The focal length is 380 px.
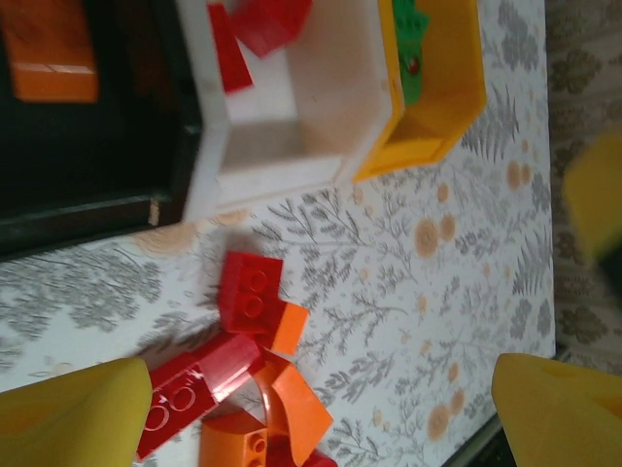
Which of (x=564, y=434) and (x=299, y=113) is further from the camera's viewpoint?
(x=299, y=113)

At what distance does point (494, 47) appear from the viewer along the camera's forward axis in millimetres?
469

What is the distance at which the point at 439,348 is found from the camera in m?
0.41

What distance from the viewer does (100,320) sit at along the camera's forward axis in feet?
0.66

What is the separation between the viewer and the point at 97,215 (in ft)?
0.54

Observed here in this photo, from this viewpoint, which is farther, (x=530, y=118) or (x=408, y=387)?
(x=530, y=118)

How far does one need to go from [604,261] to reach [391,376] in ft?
0.82

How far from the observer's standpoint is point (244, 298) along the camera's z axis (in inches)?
9.02

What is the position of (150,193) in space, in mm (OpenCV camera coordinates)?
(-75, -19, 172)

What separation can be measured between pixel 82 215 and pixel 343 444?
27.3 cm

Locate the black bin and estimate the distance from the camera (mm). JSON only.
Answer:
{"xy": [87, 165], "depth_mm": 192}

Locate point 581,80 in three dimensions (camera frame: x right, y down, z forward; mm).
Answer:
(419, -241, 587)

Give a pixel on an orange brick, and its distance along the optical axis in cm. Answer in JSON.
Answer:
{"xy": [49, 53], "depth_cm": 16.6}

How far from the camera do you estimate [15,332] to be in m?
0.18

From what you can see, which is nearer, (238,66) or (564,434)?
(564,434)

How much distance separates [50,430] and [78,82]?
170mm

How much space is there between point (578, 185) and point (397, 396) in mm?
275

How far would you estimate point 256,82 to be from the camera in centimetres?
25.4

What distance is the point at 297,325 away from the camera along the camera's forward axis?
0.800 ft
